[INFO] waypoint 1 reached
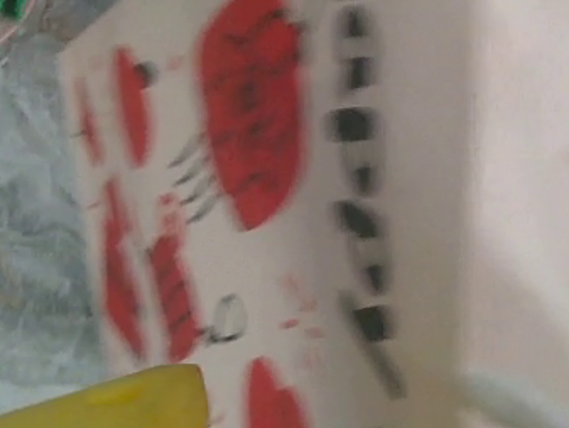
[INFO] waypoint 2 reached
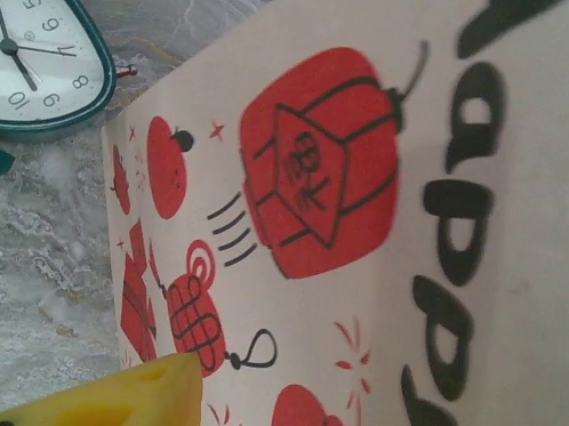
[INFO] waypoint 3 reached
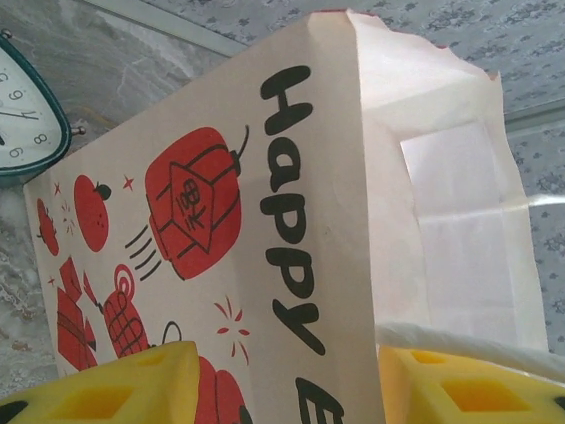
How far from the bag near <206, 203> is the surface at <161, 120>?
1.4 in
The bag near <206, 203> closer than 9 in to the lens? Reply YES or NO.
YES
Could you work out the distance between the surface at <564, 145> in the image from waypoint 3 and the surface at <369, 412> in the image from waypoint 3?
32.9 in
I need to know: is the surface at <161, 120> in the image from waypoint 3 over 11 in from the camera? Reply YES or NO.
NO
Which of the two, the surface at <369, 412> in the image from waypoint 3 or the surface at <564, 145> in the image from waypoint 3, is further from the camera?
the surface at <564, 145> in the image from waypoint 3
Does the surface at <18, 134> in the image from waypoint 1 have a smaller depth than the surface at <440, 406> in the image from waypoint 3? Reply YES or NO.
NO
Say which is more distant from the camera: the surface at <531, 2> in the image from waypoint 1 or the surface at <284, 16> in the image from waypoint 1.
the surface at <531, 2> in the image from waypoint 1
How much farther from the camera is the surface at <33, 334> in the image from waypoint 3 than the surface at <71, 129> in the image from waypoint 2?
1.9 in
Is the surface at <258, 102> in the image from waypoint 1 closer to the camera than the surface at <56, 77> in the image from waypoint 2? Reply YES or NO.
YES
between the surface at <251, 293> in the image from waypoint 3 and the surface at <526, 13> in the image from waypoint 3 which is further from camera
the surface at <526, 13> in the image from waypoint 3
